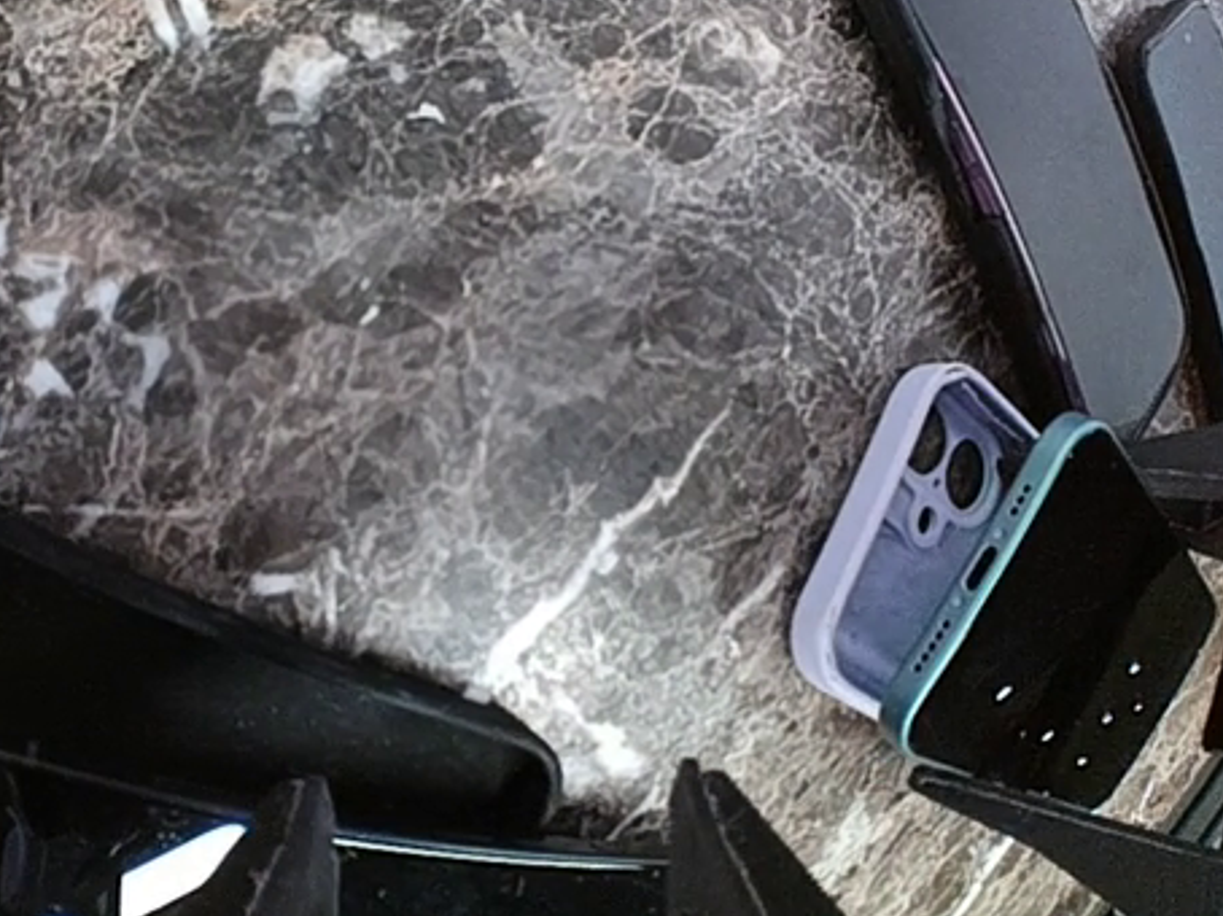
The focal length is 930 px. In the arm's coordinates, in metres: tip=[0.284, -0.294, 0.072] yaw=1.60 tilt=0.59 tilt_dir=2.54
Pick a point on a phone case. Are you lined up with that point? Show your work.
Phone case: pixel (901, 540)
Going straight down, the gripper lands at: (389, 691)
Gap right in the image ≈ 0.106 m
Gap up in the image ≈ 0.013 m
Image right, in the arm's axes = (cos(yaw), sin(yaw)) = (cos(1.60), sin(1.60)) = (-0.029, 1.000)
Image up, in the arm's axes = (-sin(yaw), cos(yaw)) = (-1.000, -0.029)
Move = gap right × image right + gap up × image up = 0.106 × (-0.029, 1.000) + 0.013 × (-1.000, -0.029) = (-0.016, 0.106) m
New position = tip + move = (0.284, -0.294) + (-0.016, 0.106) = (0.268, -0.188) m
Distance to move = √((-0.016)² + 0.106²) = 0.107 m
Lined up (within 0.02 m)? 0.107 ≥ 0.02, so no
